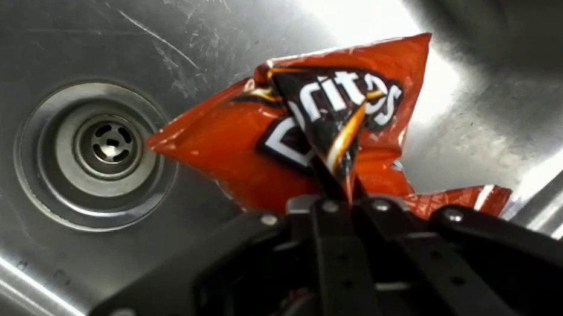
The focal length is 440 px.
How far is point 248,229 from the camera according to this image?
0.116 m

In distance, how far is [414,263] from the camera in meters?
0.096

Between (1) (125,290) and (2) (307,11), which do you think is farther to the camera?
(2) (307,11)

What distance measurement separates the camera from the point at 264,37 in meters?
0.319

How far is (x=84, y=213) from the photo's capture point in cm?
33.6

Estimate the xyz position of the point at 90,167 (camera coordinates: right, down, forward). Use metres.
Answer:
(-0.156, 0.008, 0.351)

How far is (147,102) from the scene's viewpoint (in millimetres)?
322

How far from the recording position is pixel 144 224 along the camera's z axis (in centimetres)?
34.3

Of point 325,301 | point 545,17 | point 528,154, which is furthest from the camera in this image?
point 545,17

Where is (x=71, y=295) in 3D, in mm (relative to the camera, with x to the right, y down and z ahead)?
(-161, 106, 331)

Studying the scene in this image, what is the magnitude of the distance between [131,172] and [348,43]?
0.198 meters

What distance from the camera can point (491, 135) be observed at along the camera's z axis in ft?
0.974

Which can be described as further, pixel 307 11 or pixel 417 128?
pixel 417 128

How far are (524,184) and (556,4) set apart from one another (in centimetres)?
11.3

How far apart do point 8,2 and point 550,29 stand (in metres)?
0.353

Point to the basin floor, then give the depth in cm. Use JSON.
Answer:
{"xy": [11, 37], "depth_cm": 28.8}

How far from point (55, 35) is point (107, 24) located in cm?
3.7

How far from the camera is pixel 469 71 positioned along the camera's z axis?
0.337 metres
